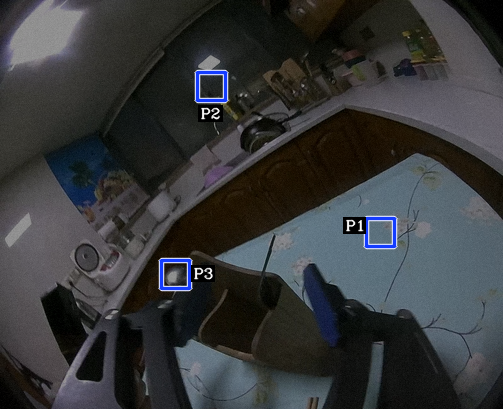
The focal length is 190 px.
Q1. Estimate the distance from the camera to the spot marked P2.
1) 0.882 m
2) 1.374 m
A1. 2) 1.374 m

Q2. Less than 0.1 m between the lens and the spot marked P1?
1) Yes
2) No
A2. 2) No

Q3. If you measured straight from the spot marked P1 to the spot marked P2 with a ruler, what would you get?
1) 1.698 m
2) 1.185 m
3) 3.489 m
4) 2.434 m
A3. 1) 1.698 m

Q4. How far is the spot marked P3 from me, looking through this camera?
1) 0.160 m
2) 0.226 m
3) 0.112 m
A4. 2) 0.226 m

